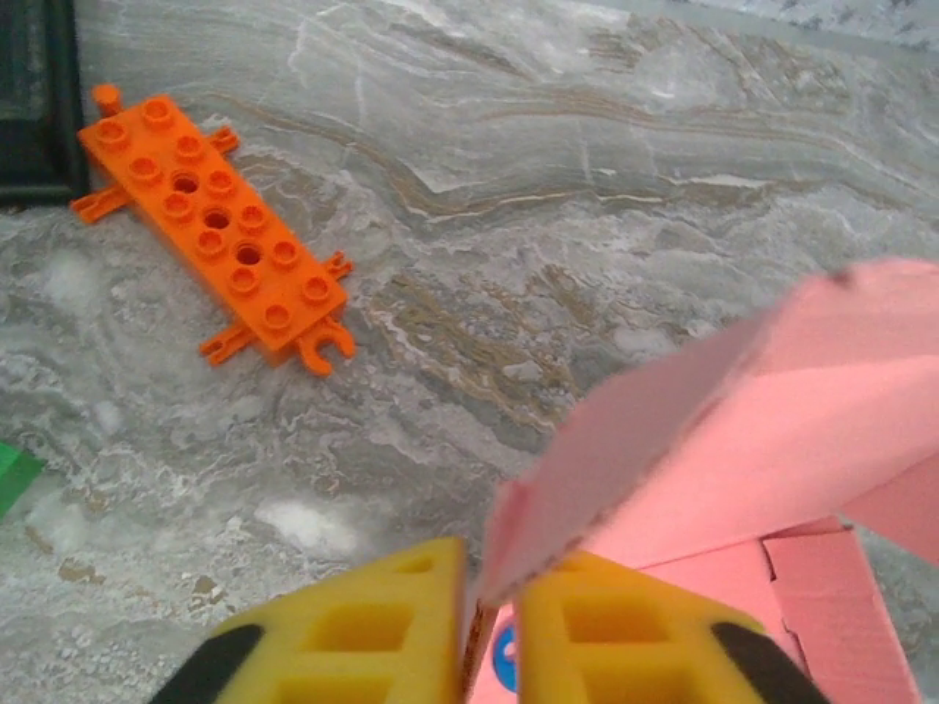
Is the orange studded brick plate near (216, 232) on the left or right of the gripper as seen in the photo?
left
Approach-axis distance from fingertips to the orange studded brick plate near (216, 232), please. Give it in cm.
11.2
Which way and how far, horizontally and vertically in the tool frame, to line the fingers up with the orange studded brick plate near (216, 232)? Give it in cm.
8.6 left, 2.8 up
